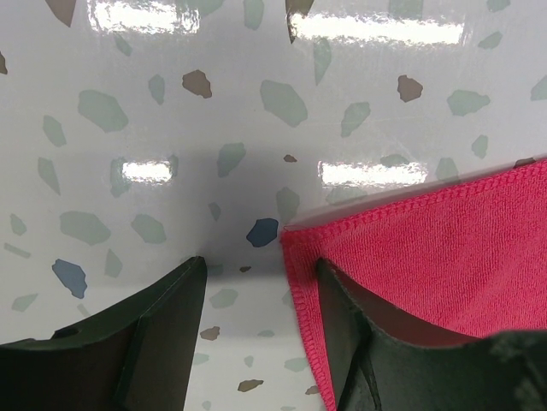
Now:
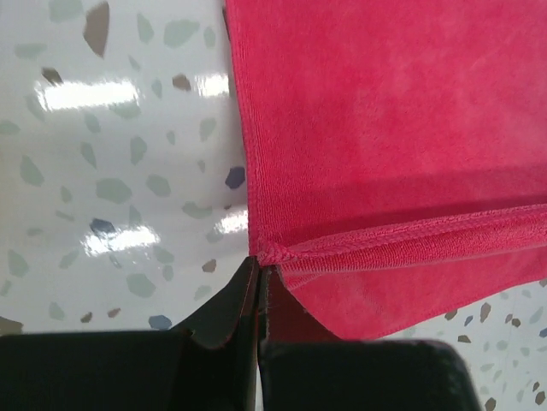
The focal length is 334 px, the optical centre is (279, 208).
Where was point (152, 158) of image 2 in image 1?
[142, 192]
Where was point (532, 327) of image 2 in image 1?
out of view
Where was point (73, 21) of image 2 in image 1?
out of view
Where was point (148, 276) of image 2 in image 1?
hidden
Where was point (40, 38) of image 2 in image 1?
out of view
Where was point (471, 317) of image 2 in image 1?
out of view
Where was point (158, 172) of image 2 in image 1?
[150, 211]
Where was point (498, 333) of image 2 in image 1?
out of view
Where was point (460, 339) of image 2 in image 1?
out of view
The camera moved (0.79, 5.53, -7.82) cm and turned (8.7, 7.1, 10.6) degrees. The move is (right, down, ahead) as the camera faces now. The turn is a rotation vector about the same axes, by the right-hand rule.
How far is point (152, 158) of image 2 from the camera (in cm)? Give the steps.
Match in image 1: (142, 192)
Lens distortion: small
Without the rotation = (142, 192) rotated by (-8.7, -7.1, -10.6) degrees = (93, 275)
Shift in y = 275 - 158 = 117 px
Pixels from centre = 275 - 208 = 67 px
Depth = (focal length * move down - pixels from centre * move ahead) / shift = (334 * 5.53 - 67 * (-7.82)) / 117 = (1847.02 - (-523.94)) / 117 = 2370.96 / 117 = 20.3 cm
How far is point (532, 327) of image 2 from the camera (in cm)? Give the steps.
Match in image 1: out of view, so can't triangulate
Estimated depth: about 33.6 cm
